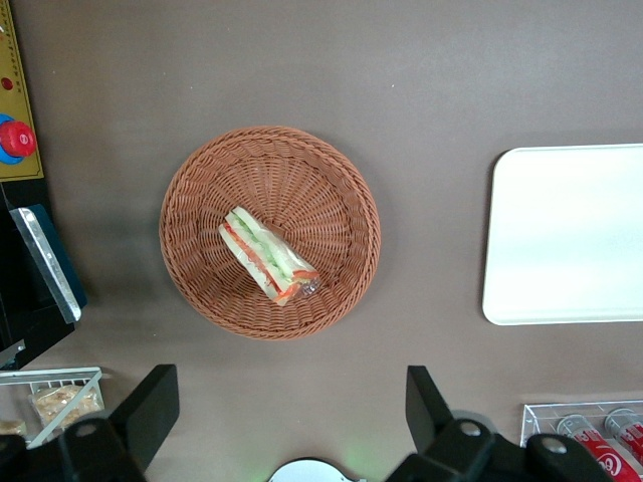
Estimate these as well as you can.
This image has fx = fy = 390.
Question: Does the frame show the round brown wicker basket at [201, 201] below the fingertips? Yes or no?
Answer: no

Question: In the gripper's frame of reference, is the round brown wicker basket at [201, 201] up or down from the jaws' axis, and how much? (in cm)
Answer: 5.1 centimeters up

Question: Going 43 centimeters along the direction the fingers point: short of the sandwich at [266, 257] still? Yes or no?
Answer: no

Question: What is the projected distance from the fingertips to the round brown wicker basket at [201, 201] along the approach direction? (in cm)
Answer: 39.4 centimeters

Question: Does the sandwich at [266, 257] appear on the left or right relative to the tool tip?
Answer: left

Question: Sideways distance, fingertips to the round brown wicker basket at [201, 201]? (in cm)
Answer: 15.7 centimeters left

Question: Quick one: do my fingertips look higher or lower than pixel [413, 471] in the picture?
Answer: higher

